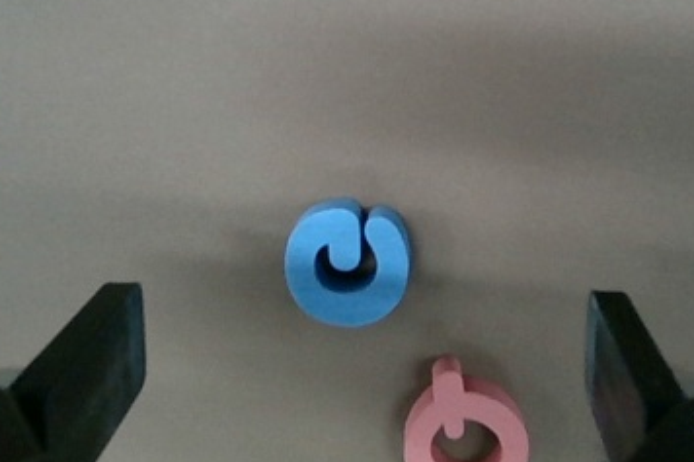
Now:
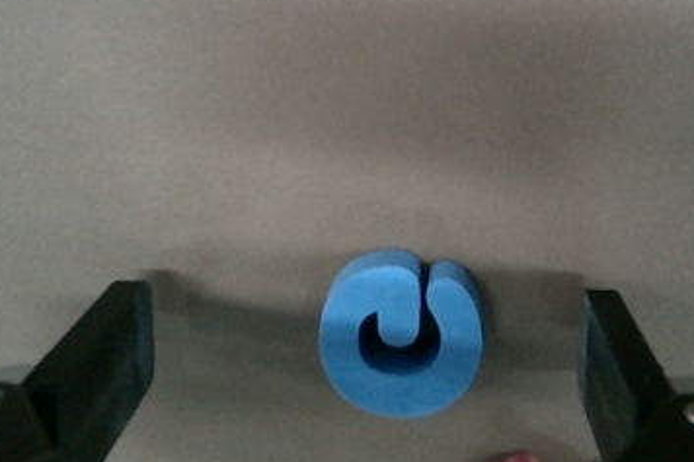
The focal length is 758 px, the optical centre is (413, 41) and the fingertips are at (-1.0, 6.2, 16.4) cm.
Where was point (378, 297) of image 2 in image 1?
[329, 232]
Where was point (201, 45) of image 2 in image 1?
[190, 47]
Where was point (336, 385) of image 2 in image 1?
[299, 302]
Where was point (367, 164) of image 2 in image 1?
[318, 133]
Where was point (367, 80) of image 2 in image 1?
[316, 70]
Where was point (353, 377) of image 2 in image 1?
[312, 295]
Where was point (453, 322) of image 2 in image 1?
[386, 251]
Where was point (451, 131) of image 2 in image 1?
[380, 106]
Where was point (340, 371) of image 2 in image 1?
[301, 291]
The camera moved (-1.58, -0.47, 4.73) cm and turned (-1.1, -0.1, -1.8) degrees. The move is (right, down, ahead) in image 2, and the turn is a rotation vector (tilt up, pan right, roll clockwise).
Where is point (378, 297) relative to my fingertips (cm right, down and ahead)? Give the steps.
Match in image 1: (329, 232)
Lens distortion: small
Without the rotation = (329, 232) rotated by (1.1, 0.1, 1.8) degrees = (325, 214)
Parallax in y = 214 − 297 = -83 px
Pixels from centre = 214 − 41 = 173 px
Depth = (focal length × move down − pixels from centre × move ahead) ÷ parallax = (758 × (-0.47) − 173 × 4.73) ÷ (-83) = (-356.26 − 818.29) ÷ (-83) = -1174.55 ÷ (-83) = 14.2 cm
Right of the camera = (x − centre x) × depth ÷ focal length = (378 − 413) × 14.2 ÷ 758 = -0.7 cm
Down from the camera = (y − centre y) × depth ÷ focal length = (297 − 41) × 14.2 ÷ 758 = 4.8 cm
From the fingertips = (right, down, depth) − fingertips = (-0.7, 4.8, 14.2) − (-1.0, 6.2, 16.4) = (0.3, -1.4, -2.2) cm
Between the fingers? maybe
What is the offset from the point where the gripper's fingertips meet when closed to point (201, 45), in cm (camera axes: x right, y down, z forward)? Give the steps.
Match in image 1: (190, 47)
Lens distortion: small
Without the rotation = (190, 47) rotated by (1.1, 0.1, 1.8) degrees = (192, 25)
Parallax in y = 25 − 45 = -20 px
Pixels from centre = 25 − 41 = -16 px
Depth = (focal length × move down − pixels from centre × move ahead) ÷ parallax = (758 × (-0.47) − (-16) × 4.73) ÷ (-20) = (-356.26 − (-75.68)) ÷ (-20) = -280.58 ÷ (-20) = 14.0 cm
Right of the camera = (x − centre x) × depth ÷ focal length = (201 − 413) × 14.0 ÷ 758 = -3.9 cm
Down from the camera = (y − centre y) × depth ÷ focal length = (45 − 41) × 14.0 ÷ 758 = 0.1 cm
From the fingertips = (right, down, depth) − fingertips = (-3.9, 0.1, 14.0) − (-1.0, 6.2, 16.4) = (-2.9, -6.1, -2.4) cm
Between the fingers? no
